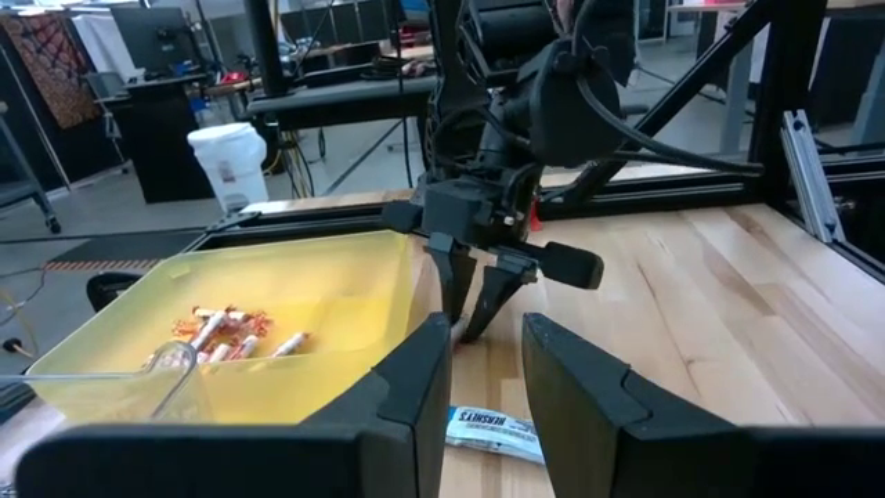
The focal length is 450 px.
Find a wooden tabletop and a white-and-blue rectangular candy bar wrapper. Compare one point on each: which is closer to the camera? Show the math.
Wooden tabletop: at (719, 317), depth: about 35.8 cm
White-and-blue rectangular candy bar wrapper: at (494, 430), depth: about 27.6 cm
Comparison: 27.6 < 35.8
Answer: white-and-blue rectangular candy bar wrapper
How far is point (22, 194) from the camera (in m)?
3.35
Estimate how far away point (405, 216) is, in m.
0.39
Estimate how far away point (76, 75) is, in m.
4.57
